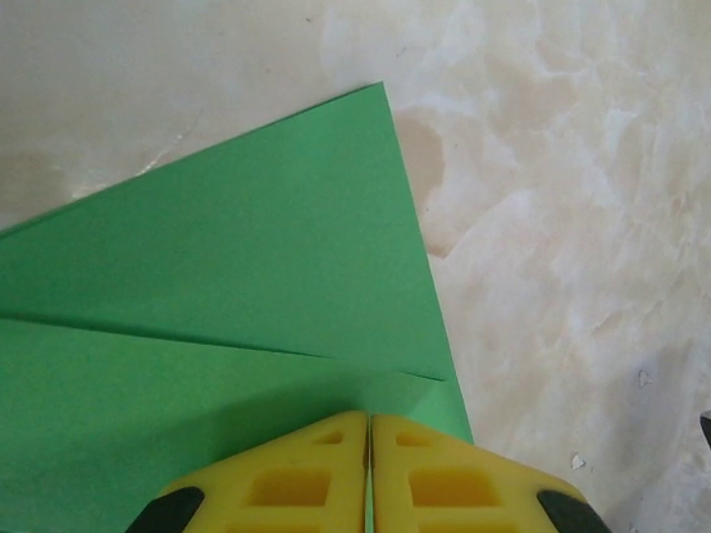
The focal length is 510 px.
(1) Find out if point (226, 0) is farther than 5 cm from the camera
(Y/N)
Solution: Y.
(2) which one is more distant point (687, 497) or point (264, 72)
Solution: Point (687, 497).
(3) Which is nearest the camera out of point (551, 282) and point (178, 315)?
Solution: Point (178, 315).
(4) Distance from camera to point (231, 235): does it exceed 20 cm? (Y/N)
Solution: N.
